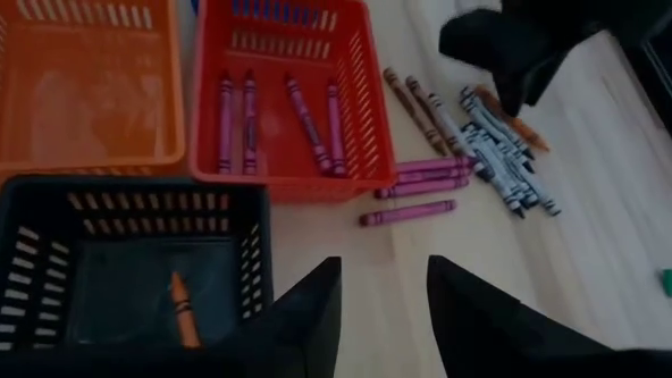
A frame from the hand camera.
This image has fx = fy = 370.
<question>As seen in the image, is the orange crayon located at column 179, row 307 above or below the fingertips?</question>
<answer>The orange crayon located at column 179, row 307 appears below the fingertips in the image.</answer>
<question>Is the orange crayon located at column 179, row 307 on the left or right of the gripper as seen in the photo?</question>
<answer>The answer is left.</answer>
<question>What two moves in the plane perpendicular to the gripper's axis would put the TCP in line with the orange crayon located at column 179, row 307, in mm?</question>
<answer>Move the gripper 105 mm left and 66 mm down.</answer>
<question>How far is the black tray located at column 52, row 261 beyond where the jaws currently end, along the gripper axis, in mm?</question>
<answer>61 mm forward.</answer>
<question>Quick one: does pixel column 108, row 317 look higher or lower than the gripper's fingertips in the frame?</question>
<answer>Pixel column 108, row 317 is lower in the frame.</answer>
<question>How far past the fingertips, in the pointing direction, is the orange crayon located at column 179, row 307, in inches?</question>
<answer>Looks like 2.8 in.</answer>
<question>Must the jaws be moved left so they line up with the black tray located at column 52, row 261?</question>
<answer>Yes</answer>
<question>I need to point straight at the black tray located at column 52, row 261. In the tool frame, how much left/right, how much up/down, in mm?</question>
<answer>To line the gripper up with the black tray located at column 52, row 261 in its own frame, it should move 157 mm left and 32 mm down.</answer>
